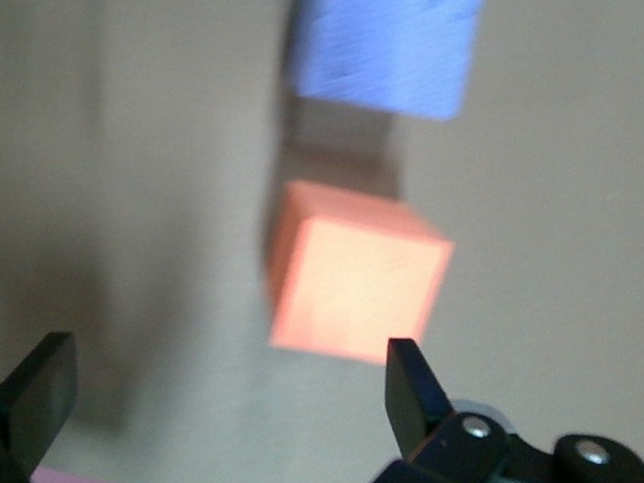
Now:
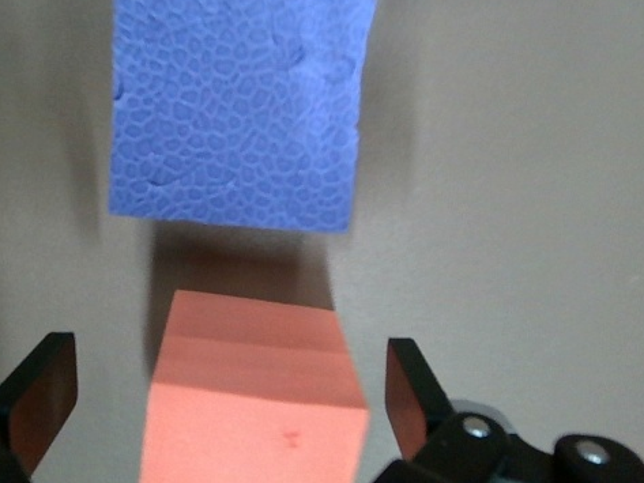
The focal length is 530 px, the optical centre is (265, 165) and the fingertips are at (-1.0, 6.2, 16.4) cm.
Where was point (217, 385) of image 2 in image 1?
[353, 221]
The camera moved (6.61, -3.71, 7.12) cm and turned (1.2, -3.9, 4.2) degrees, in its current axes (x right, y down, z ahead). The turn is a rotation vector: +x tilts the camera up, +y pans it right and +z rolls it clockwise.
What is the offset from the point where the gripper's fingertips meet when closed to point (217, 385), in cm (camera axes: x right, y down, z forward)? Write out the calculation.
Match in image 1: (353, 221)
Lens distortion: small
Without the rotation = (353, 221) rotated by (-1.2, 3.9, -4.2) degrees = (395, 225)
Parallax in x = 395 - 217 = 178 px
Pixels from centre = 395 - 265 = 130 px
Depth = (focal length * move right - pixels from centre * move ahead) / parallax = (530 * 6.61 - 130 * 7.12) / 178 = (3503.3 - 925.6) / 178 = 2577.7 / 178 = 14.5 cm
Right of the camera = (x - centre x) * depth / focal length = (217 - 265) * 14.5 / 530 = -1.3 cm
Down from the camera = (y - centre y) * depth / focal length = (385 - 165) * 14.5 / 530 = 6.0 cm
From the fingertips = (right, down, depth) - fingertips = (-1.3, 6.0, 14.5) - (-1.0, 6.2, 16.4) = (-0.3, -0.2, -1.9) cm
Between the fingers? yes
